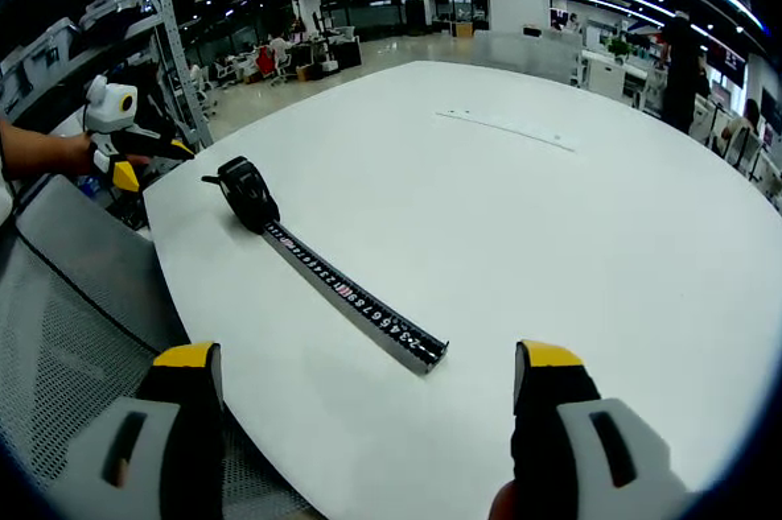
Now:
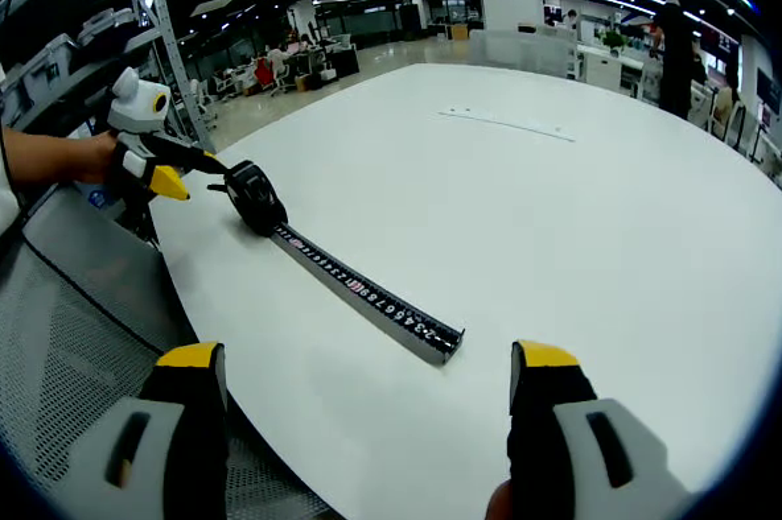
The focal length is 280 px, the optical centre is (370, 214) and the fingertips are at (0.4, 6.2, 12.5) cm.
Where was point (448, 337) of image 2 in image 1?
[432, 347]
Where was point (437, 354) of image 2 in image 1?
[421, 364]
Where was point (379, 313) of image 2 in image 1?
[366, 319]
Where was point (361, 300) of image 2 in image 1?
[348, 305]
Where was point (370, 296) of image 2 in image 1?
[357, 301]
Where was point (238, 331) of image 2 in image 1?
[228, 329]
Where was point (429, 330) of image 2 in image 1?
[414, 339]
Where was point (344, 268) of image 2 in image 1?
[333, 271]
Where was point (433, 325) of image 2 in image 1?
[419, 334]
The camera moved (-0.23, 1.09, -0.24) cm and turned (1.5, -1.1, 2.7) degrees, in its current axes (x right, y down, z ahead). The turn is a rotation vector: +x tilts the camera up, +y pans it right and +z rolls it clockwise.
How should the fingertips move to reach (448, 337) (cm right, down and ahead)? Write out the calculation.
Same point in image 1: (432, 347)
Lens distortion: too large to triangulate
Estimated depth ≈ 18.4 cm
Right of the camera ≈ 5.7 cm
Down from the camera ≈ 9.0 cm
Offset = (right, down, depth) − fingertips = (5.7, 9.0, 18.4) − (0.4, 6.2, 12.5) = (5.3, 2.8, 5.9) cm
Would the fingertips close on that exact spot? no
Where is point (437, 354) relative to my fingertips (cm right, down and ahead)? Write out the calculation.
Same point in image 1: (421, 364)
Lens distortion: too large to triangulate
Estimated depth ≈ 18.1 cm
Right of the camera ≈ 4.9 cm
Down from the camera ≈ 10.2 cm
Offset = (right, down, depth) − fingertips = (4.9, 10.2, 18.1) − (0.4, 6.2, 12.5) = (4.5, 4.0, 5.6) cm
Would the fingertips close on that exact spot? no
